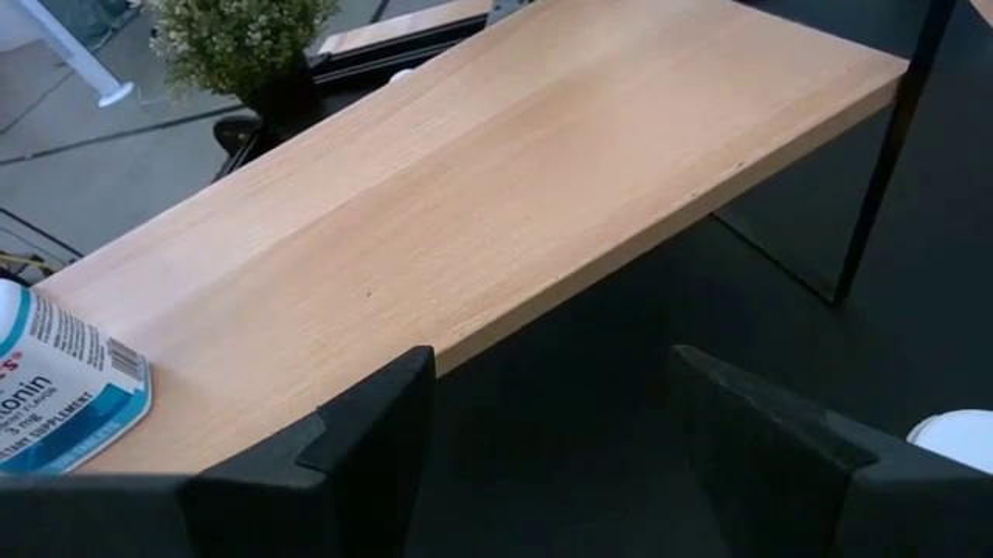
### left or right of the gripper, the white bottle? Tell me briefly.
Left, I think.

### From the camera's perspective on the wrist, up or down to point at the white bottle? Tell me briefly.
Down, in the image.

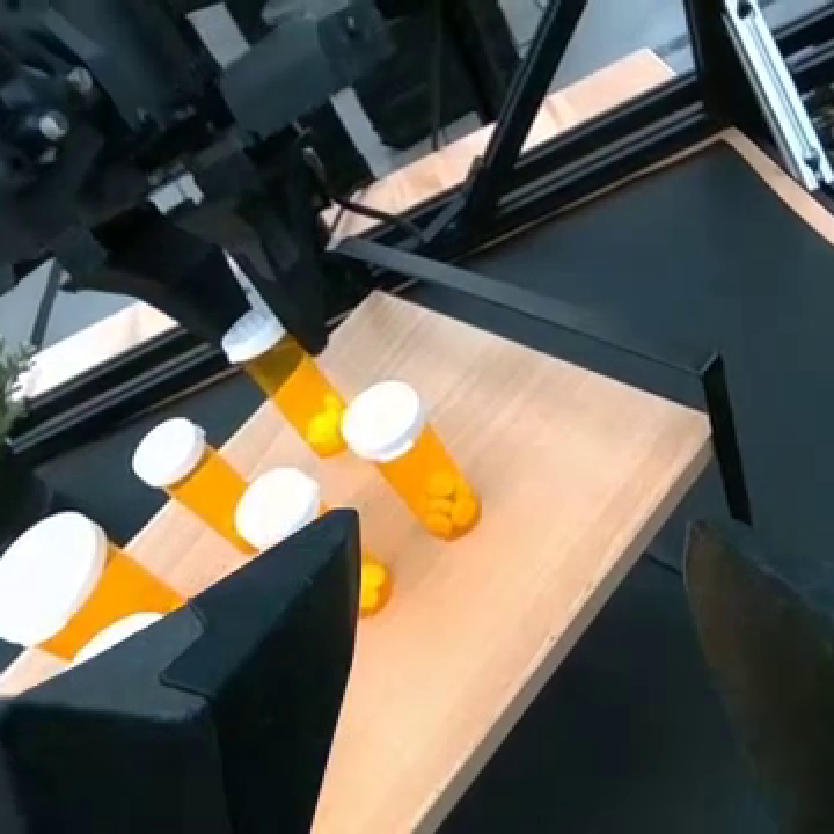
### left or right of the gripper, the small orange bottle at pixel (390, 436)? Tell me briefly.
Left, I think.

